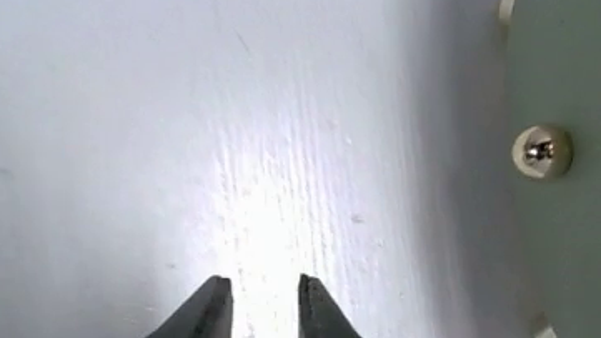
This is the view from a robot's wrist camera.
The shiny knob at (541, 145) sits 14.3cm from the gripper's fingertips.
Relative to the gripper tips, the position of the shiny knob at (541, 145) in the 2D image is higher.
